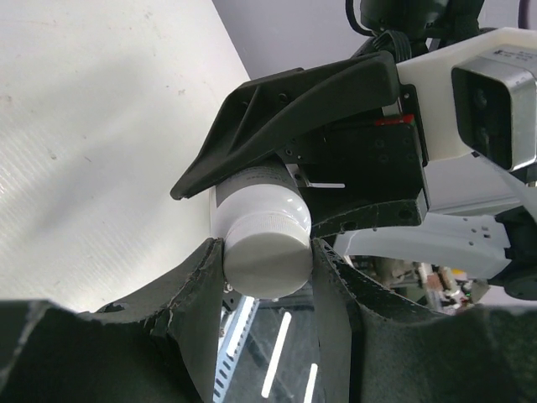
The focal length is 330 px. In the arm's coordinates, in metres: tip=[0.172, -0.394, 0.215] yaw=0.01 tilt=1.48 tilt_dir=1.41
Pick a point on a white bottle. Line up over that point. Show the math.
White bottle: pixel (260, 213)
Where the gripper would land: (38, 292)
Offset right in the picture: about -0.015 m, after correcting for the viewing angle (in raw pixels, the point is right of the landing spot)
Offset up in the picture: about 0.008 m
Picture right, in the arm's axes = (cos(yaw), sin(yaw)) = (cos(0.01), sin(0.01)) = (1.000, 0.010)
Picture up, in the arm's axes = (-sin(yaw), cos(yaw)) = (-0.010, 1.000)
Move = offset right * picture right + offset up * picture up = -0.015 * (1.000, 0.010) + 0.008 * (-0.010, 1.000) = (-0.015, 0.008) m
Goal = tip + move = (0.172, -0.394) + (-0.015, 0.008) = (0.157, -0.386) m
Distance to move = sqrt((-0.015)^2 + 0.008^2) = 0.017 m
Lined up before the move (within 0.02 m)? 0.017 < 0.02, so yes
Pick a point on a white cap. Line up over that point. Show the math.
White cap: pixel (267, 248)
Where the gripper would land: (38, 292)
Offset right in the picture: about -0.014 m, after correcting for the viewing angle (in raw pixels, the point is right of the landing spot)
Offset up in the picture: about -0.007 m, after correcting for the viewing angle (in raw pixels, the point is above the landing spot)
Picture right, in the arm's axes = (cos(yaw), sin(yaw)) = (cos(0.01), sin(0.01)) = (1.000, 0.010)
Picture up, in the arm's axes = (-sin(yaw), cos(yaw)) = (-0.010, 1.000)
Move = offset right * picture right + offset up * picture up = -0.014 * (1.000, 0.010) + (-0.007) * (-0.010, 1.000) = (-0.014, -0.007) m
Goal = tip + move = (0.172, -0.394) + (-0.014, -0.007) = (0.158, -0.401) m
Distance to move = sqrt((-0.014)^2 + (-0.007)^2) = 0.016 m
Lined up before the move (within 0.02 m)? 0.016 < 0.02, so yes
